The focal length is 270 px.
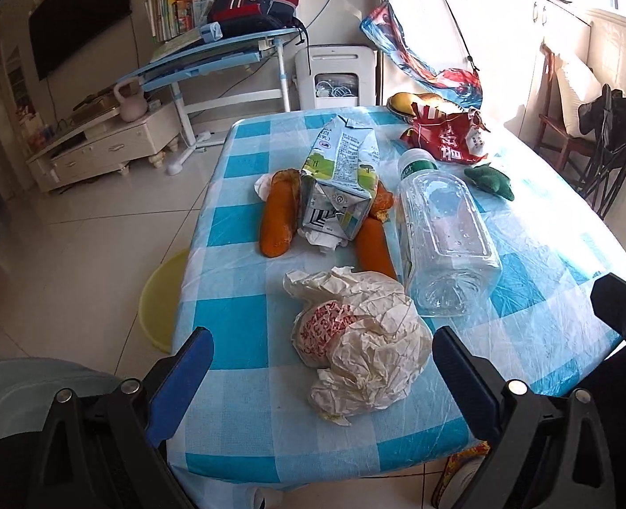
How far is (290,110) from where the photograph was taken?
1.266 m

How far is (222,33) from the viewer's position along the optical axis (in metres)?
0.730

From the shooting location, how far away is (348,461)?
0.382ft

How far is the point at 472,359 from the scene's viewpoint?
0.257 feet

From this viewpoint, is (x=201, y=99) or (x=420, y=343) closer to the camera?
(x=420, y=343)

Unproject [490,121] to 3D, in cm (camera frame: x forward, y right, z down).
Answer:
(40.8, 35.0, -26.4)

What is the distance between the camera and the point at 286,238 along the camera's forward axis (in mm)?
222

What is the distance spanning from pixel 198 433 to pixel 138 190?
1.414 m

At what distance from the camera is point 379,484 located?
0.395 m

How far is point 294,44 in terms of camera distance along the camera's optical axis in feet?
3.140

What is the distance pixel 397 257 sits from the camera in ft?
0.699

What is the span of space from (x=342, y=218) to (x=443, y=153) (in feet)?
0.640

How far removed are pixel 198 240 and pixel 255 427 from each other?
173mm

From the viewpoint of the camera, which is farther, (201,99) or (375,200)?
(201,99)

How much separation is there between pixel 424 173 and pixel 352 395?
0.532 feet

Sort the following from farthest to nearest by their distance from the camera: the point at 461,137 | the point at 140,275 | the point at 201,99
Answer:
the point at 201,99, the point at 140,275, the point at 461,137

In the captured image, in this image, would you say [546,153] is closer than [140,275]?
No

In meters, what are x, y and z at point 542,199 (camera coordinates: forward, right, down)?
(0.248, 0.287, -0.069)

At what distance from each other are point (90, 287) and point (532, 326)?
121.2 cm

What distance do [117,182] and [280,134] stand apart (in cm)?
147.7

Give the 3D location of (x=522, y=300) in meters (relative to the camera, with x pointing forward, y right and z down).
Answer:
(0.168, 0.166, 0.037)

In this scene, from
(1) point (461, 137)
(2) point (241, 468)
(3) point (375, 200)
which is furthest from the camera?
(1) point (461, 137)

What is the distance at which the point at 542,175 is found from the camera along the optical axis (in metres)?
0.281
